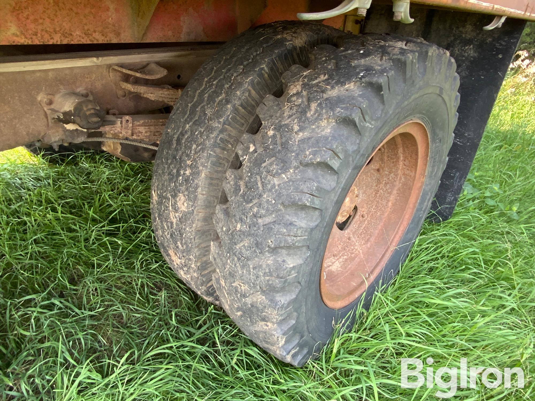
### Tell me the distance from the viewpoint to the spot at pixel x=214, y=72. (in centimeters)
Estimated at 105.3 centimeters.

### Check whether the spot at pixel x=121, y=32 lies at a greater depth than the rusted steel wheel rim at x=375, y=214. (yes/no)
no

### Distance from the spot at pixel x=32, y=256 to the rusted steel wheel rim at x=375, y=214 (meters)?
It's about 0.904 meters.

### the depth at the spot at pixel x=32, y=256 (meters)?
The spot at pixel x=32, y=256 sits about 1.309 meters away.

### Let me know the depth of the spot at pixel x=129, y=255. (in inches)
I'd say 52.7 inches.

